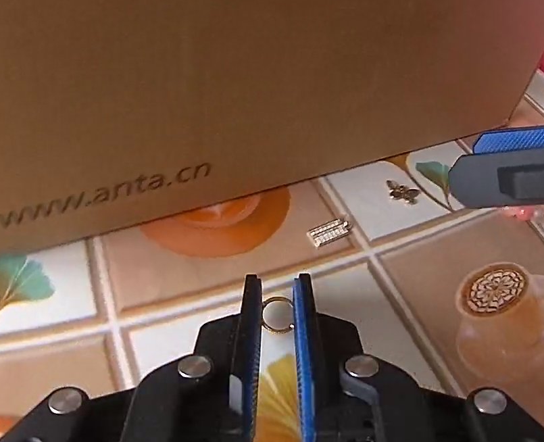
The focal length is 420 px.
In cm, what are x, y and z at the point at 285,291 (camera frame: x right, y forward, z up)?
(0.5, 14.2, -2.4)

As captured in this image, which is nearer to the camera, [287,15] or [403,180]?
[287,15]

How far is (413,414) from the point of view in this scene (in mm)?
66

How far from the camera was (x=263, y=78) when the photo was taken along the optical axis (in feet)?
0.404

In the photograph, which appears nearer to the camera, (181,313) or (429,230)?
(181,313)

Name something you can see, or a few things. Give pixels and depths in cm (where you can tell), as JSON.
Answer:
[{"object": "cardboard box", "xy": [207, 40], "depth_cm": 10.4}, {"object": "butterfly charm", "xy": [403, 192], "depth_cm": 18.2}, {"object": "little rectangular charm", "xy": [330, 234], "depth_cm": 16.1}, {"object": "small gold ring", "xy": [276, 315]}]

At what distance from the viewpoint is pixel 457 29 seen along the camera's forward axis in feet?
0.469

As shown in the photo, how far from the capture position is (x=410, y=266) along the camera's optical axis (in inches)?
6.16

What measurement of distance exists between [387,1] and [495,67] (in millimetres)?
96

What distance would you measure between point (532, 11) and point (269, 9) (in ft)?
0.480

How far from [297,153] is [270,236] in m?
0.034

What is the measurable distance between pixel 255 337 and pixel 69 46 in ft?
0.272

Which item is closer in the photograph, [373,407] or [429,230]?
[373,407]

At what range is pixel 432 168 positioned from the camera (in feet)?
0.647

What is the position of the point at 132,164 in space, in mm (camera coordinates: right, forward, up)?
(-45, 127, 18)

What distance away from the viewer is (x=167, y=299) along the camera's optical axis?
0.440ft

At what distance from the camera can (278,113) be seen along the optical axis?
0.139 m

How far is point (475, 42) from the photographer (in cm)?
15.5
